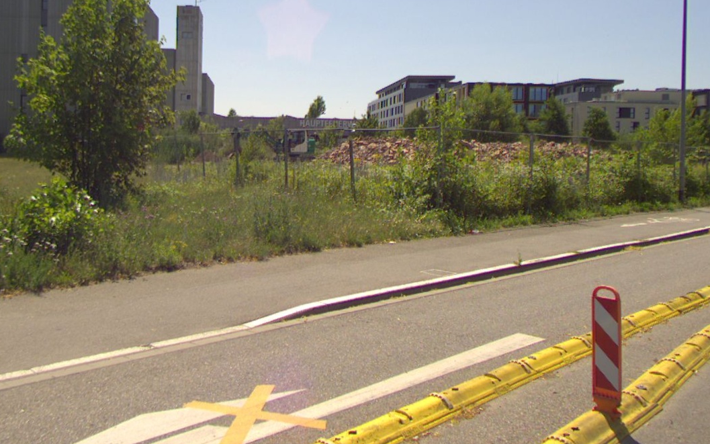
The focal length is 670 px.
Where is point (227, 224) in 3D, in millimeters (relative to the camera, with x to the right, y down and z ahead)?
(-1950, 43, 10074)

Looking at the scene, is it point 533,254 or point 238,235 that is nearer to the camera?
point 238,235

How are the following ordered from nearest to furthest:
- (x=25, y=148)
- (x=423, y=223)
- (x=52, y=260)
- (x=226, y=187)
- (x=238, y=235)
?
(x=52, y=260), (x=238, y=235), (x=423, y=223), (x=25, y=148), (x=226, y=187)

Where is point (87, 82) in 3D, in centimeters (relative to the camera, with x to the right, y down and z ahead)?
(-607, -302, 1428)

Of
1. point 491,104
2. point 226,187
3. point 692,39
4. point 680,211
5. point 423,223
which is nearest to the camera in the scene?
point 423,223

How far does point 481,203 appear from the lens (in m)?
15.1

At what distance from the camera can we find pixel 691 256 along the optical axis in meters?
11.8

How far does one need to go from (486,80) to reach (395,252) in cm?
6584

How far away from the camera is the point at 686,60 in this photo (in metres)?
22.8

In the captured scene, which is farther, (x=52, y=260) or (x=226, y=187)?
(x=226, y=187)

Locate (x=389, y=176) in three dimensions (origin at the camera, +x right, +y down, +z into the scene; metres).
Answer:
(0.79, -1.07, 16.54)

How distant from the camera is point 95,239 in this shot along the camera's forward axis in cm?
767

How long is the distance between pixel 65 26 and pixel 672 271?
12.8 meters

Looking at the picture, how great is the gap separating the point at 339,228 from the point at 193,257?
300 centimetres

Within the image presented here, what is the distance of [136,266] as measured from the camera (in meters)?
7.57

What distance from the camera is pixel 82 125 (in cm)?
1448

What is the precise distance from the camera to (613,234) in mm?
14058

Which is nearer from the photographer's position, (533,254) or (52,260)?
(52,260)

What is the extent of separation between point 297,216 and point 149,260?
15.8 ft

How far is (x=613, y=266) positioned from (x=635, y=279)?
1141 millimetres

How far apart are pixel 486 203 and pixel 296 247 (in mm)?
6226

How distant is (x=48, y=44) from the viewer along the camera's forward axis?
46.8ft

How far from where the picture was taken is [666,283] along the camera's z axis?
9067 millimetres
